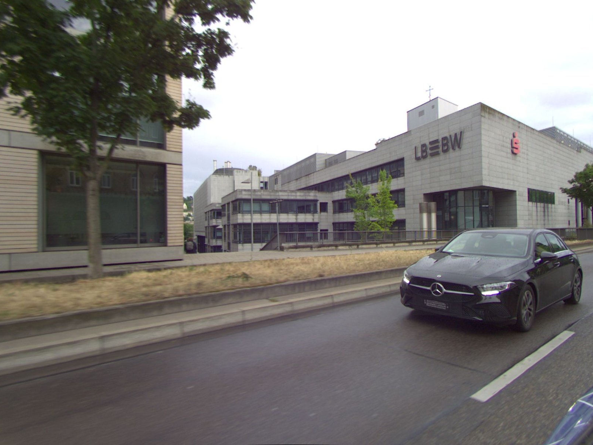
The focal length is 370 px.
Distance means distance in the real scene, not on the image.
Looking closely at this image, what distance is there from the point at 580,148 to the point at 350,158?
3517cm

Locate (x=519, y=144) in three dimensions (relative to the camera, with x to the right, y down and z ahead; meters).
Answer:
(23.70, -7.95, 39.14)

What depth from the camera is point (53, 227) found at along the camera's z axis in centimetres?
1234

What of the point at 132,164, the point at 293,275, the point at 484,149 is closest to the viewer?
the point at 293,275

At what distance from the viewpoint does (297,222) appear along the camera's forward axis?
59606 millimetres

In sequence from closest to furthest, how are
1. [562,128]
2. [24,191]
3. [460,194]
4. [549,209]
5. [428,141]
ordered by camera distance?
[24,191]
[460,194]
[428,141]
[549,209]
[562,128]

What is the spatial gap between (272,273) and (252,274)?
62 centimetres

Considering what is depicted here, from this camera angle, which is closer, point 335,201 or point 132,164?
point 132,164

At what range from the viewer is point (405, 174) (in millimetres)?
44543

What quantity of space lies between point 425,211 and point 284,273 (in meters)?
31.1

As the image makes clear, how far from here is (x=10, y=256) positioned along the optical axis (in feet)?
36.8

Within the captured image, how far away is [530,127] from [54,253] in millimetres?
47357

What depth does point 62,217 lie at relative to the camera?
12.5 m

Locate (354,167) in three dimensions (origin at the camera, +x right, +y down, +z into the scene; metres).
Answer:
(8.96, -8.05, 56.42)

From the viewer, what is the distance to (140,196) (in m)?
14.4

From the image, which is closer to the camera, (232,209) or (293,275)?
(293,275)

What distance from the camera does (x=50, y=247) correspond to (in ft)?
40.1

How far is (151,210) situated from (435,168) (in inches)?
1304

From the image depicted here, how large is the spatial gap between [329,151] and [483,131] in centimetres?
3935

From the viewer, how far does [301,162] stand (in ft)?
256

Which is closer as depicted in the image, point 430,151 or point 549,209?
point 430,151

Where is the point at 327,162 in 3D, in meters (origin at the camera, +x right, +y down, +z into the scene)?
(5.88, -11.12, 70.79)

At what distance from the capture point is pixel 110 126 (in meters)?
8.09
